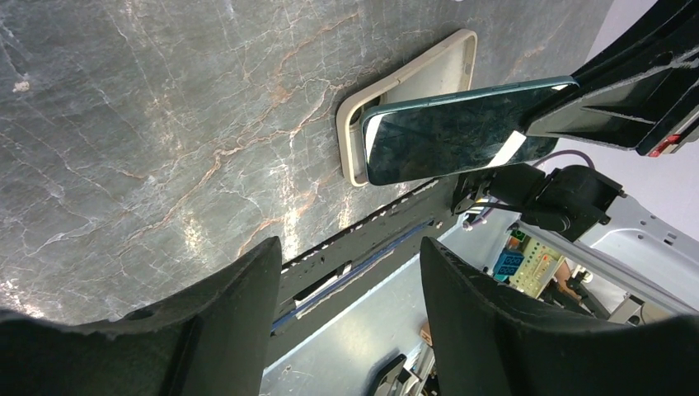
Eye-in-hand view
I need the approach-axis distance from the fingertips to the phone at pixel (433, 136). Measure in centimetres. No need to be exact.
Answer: 11 cm.
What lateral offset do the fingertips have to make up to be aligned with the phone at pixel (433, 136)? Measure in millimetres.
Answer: 56 mm right.
